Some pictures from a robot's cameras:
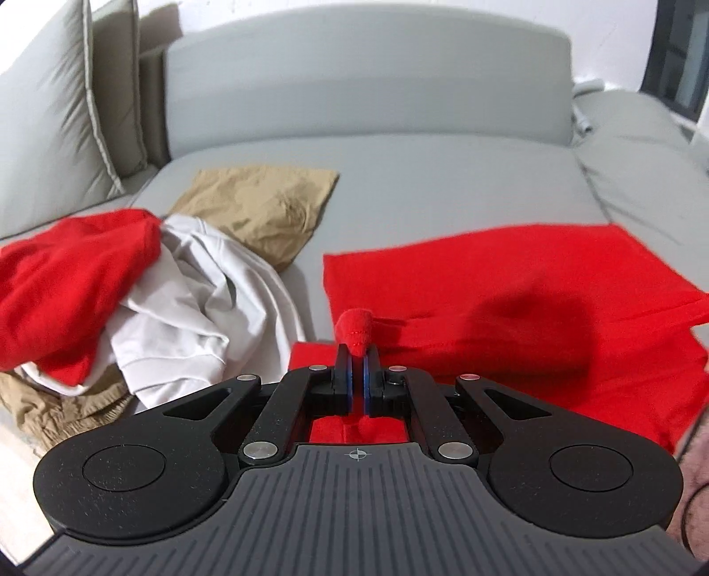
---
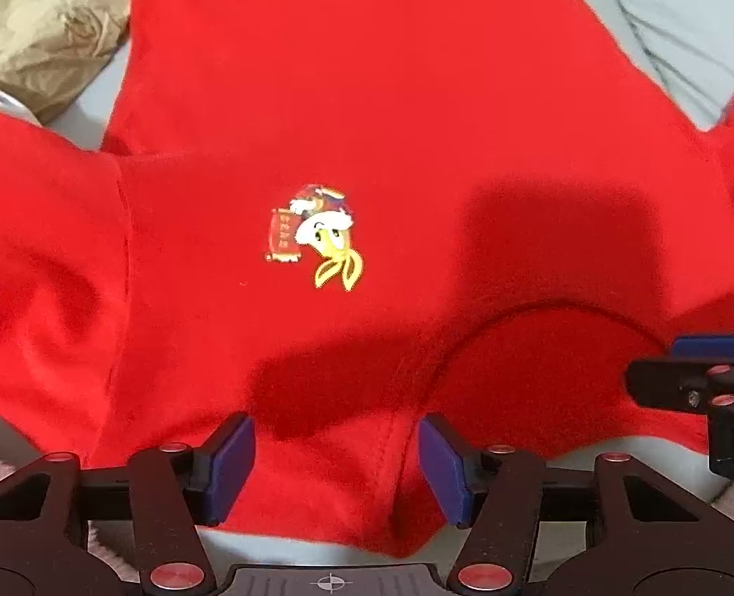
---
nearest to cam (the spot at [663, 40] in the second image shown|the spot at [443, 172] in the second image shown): spot at [443, 172] in the second image shown
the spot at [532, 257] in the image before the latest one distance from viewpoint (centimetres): 32.1
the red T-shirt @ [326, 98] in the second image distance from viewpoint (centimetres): 29.0
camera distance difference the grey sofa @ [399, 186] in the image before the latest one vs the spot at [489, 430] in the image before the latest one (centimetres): 37.9
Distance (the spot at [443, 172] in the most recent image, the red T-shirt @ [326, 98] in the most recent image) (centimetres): 8.7
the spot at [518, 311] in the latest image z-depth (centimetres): 21.7
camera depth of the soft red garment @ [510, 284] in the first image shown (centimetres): 29.7
